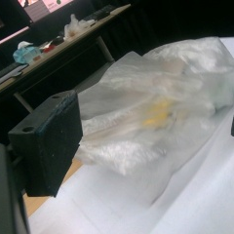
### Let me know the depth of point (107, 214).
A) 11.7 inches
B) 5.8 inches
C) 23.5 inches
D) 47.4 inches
A) 11.7 inches

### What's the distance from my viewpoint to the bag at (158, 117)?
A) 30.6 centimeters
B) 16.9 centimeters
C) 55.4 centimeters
A) 30.6 centimeters

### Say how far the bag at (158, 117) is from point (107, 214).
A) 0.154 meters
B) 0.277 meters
A) 0.154 meters

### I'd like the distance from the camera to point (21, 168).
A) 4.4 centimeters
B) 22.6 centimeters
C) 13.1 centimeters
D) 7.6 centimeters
D) 7.6 centimeters

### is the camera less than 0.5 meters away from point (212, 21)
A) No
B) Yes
A) No

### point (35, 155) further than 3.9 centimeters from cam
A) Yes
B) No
A) Yes

